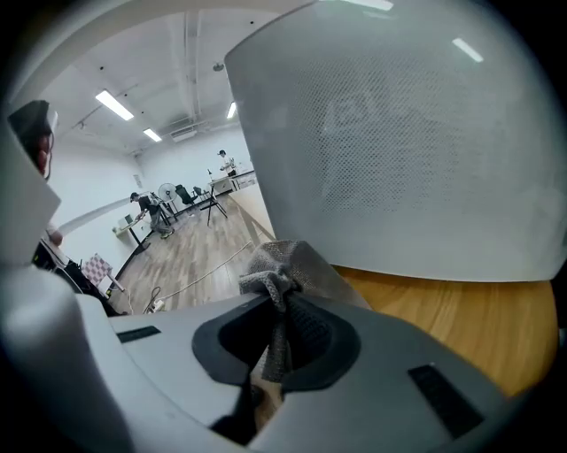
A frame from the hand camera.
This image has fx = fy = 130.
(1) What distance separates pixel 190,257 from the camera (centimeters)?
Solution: 174.3 centimeters
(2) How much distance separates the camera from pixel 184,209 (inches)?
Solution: 185.9 inches
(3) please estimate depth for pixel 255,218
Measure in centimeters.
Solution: 35.4 centimeters
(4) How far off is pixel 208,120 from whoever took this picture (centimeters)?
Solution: 397.0 centimeters
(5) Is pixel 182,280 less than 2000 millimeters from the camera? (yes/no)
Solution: Yes
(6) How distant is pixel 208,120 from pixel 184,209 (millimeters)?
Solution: 3628 millimeters
